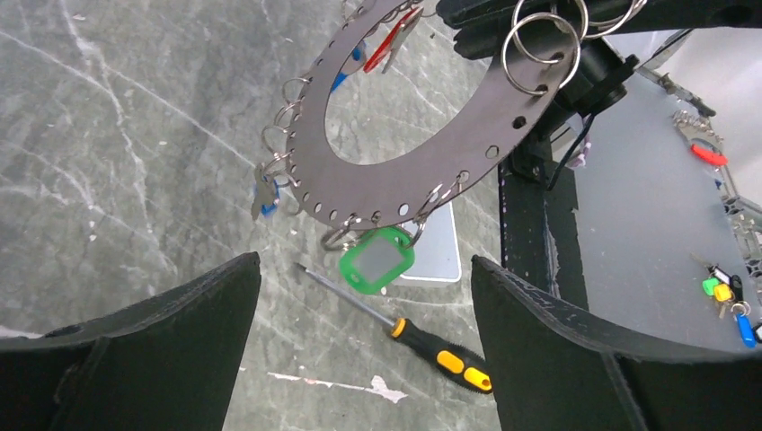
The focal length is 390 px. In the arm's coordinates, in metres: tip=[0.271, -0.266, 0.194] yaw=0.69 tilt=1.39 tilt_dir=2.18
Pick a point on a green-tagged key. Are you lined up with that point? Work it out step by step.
Green-tagged key: pixel (374, 262)
Going straight down, the gripper lands at: (360, 266)
Offset right in the picture ≈ 0.005 m
Offset up in the picture ≈ 0.002 m
Picture right, in the arm's axes = (cos(yaw), sin(yaw)) = (cos(0.69), sin(0.69)) = (0.771, 0.637)
Picture up, in the arm's axes = (-sin(yaw), cos(yaw)) = (-0.637, 0.771)
Move = offset right × picture right + offset up × picture up = 0.005 × (0.771, 0.637) + 0.002 × (-0.637, 0.771) = (0.003, 0.005) m
Target = tip + move = (0.271, -0.266) + (0.003, 0.005) = (0.274, -0.261) m
Length of the move = √(0.003² + 0.005²) = 0.006 m
Lined up (within 0.02 m)? 0.006 < 0.02, so yes
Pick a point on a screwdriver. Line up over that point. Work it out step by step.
Screwdriver: pixel (451, 358)
Going straight down, the gripper lands at: (360, 266)
Offset right in the picture ≈ 0.136 m
Offset up in the picture ≈ -0.006 m
Picture right, in the arm's axes = (cos(yaw), sin(yaw)) = (cos(0.69), sin(0.69)) = (0.771, 0.637)
Picture up, in the arm's axes = (-sin(yaw), cos(yaw)) = (-0.637, 0.771)
Move = offset right × picture right + offset up × picture up = 0.136 × (0.771, 0.637) + (-0.006) × (-0.637, 0.771) = (0.109, 0.082) m
Target = tip + move = (0.271, -0.266) + (0.109, 0.082) = (0.380, -0.184) m
Length of the move = √(0.109² + 0.082²) = 0.136 m
Lined up before the move (within 0.02 m)? 0.136 ≥ 0.02, so no
